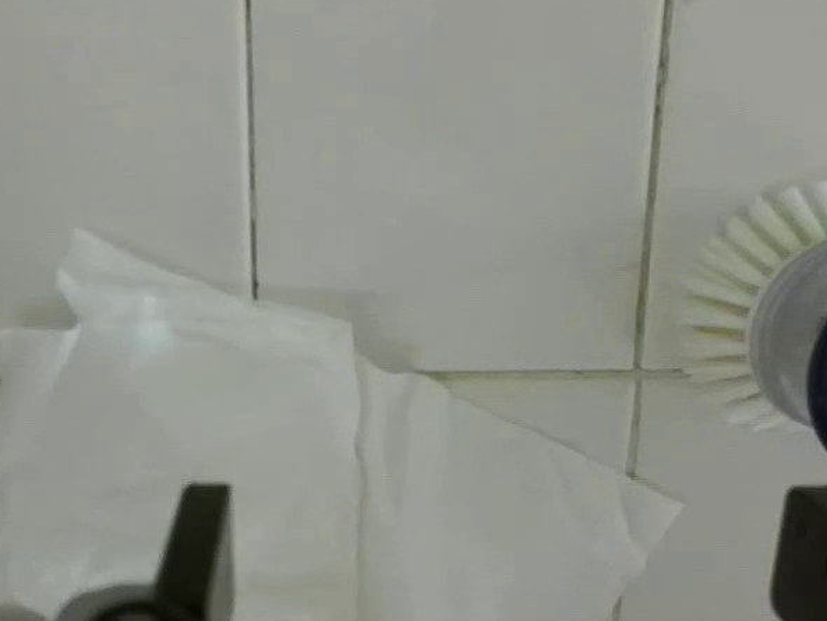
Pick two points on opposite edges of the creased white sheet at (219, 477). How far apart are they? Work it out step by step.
Physical size ≈ 19.8 cm
Edges: (3, 402), (611, 615)
Size in pixels = sqrt((611 - 3)^2 + (615 - 402)^2) = 644 px
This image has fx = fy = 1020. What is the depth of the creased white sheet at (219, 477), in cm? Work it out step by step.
Depth = focal length * physical size / size in pixels = 1020 * 19.8 / 644 = 31.4 cm
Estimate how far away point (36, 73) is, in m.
0.27
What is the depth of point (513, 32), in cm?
27.0
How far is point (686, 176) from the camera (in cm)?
28.4
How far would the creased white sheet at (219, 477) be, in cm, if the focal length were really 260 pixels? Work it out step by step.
Depth = focal length * physical size / size in pixels = 260 * 19.8 / 644 = 8.0 cm
